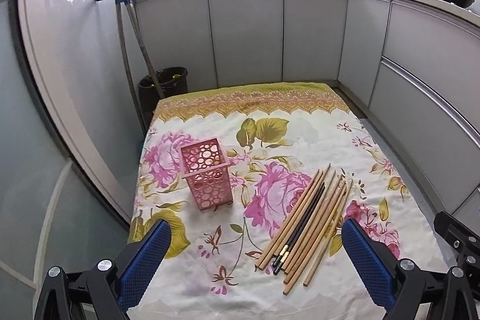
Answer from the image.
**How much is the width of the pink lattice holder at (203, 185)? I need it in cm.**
Roughly 6.8 centimeters

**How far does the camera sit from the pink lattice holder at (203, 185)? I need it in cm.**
Roughly 33.4 centimeters

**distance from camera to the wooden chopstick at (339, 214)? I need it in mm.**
Roughly 355 millimeters

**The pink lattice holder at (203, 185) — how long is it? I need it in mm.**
Roughly 121 millimeters

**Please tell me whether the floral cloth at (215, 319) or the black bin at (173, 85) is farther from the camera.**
The black bin

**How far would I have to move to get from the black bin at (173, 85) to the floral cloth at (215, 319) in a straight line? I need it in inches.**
Roughly 35.5 inches

